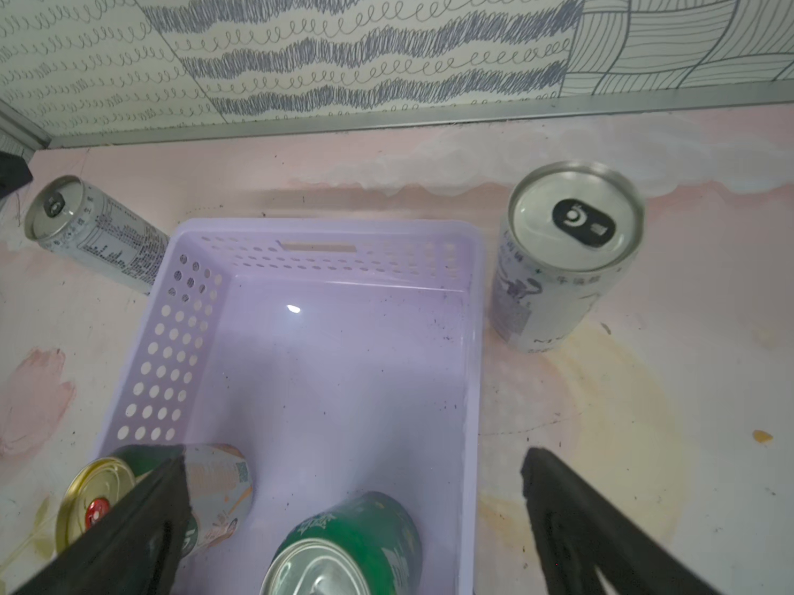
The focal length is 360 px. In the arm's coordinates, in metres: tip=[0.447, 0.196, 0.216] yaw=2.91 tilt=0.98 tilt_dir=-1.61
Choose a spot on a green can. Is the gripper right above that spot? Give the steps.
Green can: at (352, 551)
Where the gripper would land: (426, 473)
Error right in the image ≈ -0.025 m
Error up in the image ≈ -0.030 m
Image right, in the arm's axes = (cos(yaw), sin(yaw)) = (cos(2.91), sin(2.91)) = (-0.973, 0.230)
Image up, in the arm's axes = (-sin(yaw), cos(yaw)) = (-0.230, -0.973)
Move = error right × image right + error up × image up = -0.025 × (-0.973, 0.230) + (-0.030) × (-0.230, -0.973) = (0.031, 0.023) m
Target = tip + move = (0.447, 0.196) + (0.031, 0.023) = (0.478, 0.219) m
Length of the move = √(0.031² + 0.023²) = 0.039 m
Lined up (within 0.02 m)? 0.039 ≥ 0.02, so no
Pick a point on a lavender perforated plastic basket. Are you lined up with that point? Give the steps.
Lavender perforated plastic basket: at (306, 353)
Where the gripper would land: (426, 473)
Error right in the image ≈ -0.099 m
Error up in the image ≈ 0.088 m
Image right, in the arm's axes = (cos(yaw), sin(yaw)) = (cos(2.91), sin(2.91)) = (-0.973, 0.230)
Image up, in the arm's axes = (-sin(yaw), cos(yaw)) = (-0.230, -0.973)
Move = error right × image right + error up × image up = -0.099 × (-0.973, 0.230) + 0.088 × (-0.230, -0.973) = (0.076, -0.108) m
Target = tip + move = (0.447, 0.196) + (0.076, -0.108) = (0.523, 0.088) m
Length of the move = √(0.076² + (-0.108)²) = 0.132 m
Lined up (within 0.02 m)? 0.132 ≥ 0.02, so no
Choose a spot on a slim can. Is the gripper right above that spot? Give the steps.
Slim can: at (77, 222)
Where the gripper would land: (426, 473)
Error right in the image ≈ -0.225 m
Error up in the image ≈ 0.148 m
Image right, in the arm's axes = (cos(yaw), sin(yaw)) = (cos(2.91), sin(2.91)) = (-0.973, 0.230)
Image up, in the arm's axes = (-sin(yaw), cos(yaw)) = (-0.230, -0.973)
Move = error right × image right + error up × image up = -0.225 × (-0.973, 0.230) + 0.148 × (-0.230, -0.973) = (0.185, -0.196) m
Target = tip + move = (0.447, 0.196) + (0.185, -0.196) = (0.632, 0.000) m
Length of the move = √(0.185² + (-0.196)²) = 0.270 m
Lined up (within 0.02 m)? 0.270 ≥ 0.02, so no
